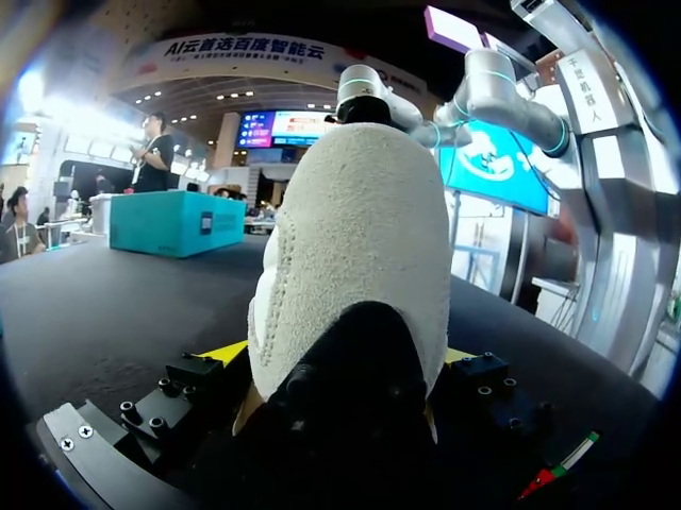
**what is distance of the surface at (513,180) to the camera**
50 inches.

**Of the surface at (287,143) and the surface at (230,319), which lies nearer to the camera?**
The surface at (230,319).

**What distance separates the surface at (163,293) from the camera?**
8 inches.

